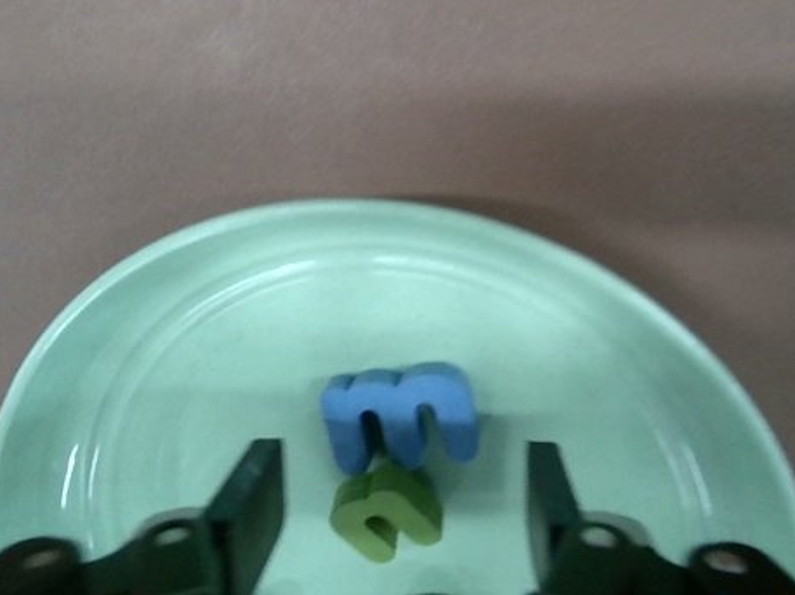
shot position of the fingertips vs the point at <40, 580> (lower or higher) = higher
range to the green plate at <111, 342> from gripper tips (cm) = 8.1
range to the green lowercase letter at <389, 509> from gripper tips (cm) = 0.4
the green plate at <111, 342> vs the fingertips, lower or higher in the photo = higher
